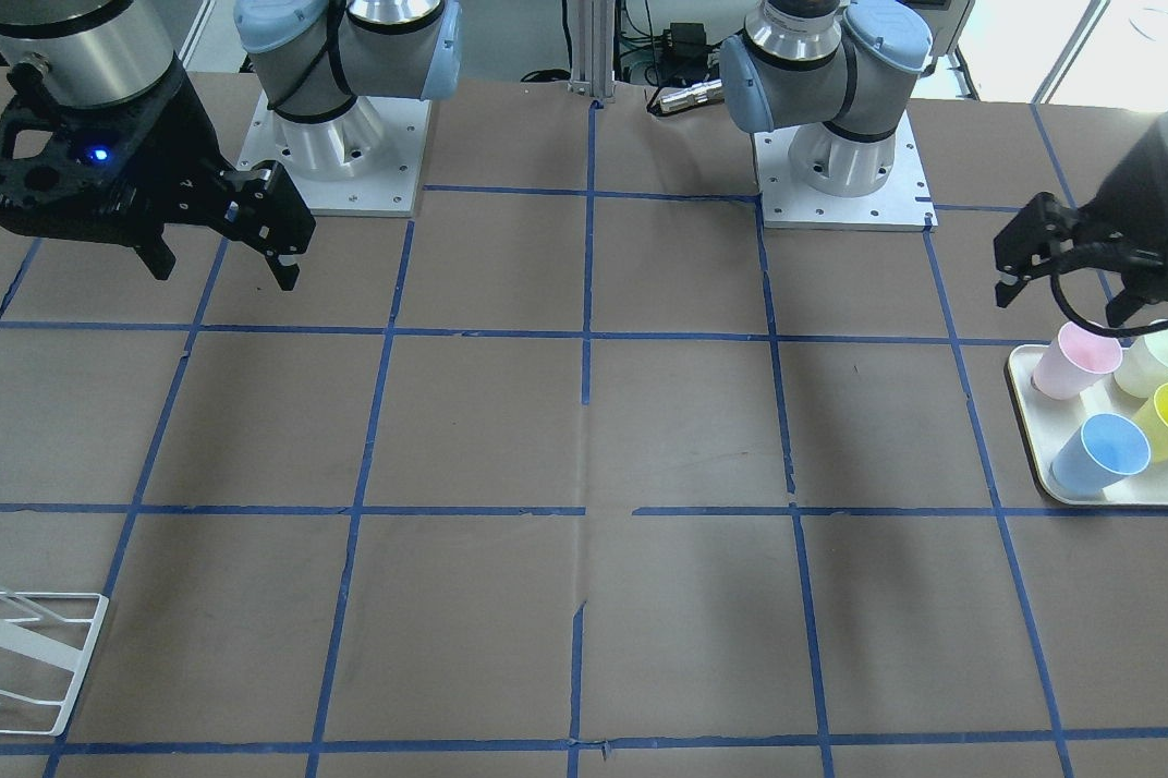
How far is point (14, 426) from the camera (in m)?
0.87
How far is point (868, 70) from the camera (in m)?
0.93
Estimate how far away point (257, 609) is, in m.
0.78
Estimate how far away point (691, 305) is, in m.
1.00
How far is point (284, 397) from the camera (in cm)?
90.6
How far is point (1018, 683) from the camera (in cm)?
78.1
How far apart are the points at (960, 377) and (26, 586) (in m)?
1.07
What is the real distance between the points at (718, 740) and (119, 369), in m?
0.81
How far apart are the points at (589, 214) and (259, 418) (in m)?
0.50
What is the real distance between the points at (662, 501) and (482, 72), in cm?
182.7
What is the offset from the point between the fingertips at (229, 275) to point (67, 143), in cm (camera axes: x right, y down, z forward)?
1.0, -4.0, -17.0
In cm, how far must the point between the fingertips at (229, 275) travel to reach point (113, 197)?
17.6
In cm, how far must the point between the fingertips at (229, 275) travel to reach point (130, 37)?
20.2
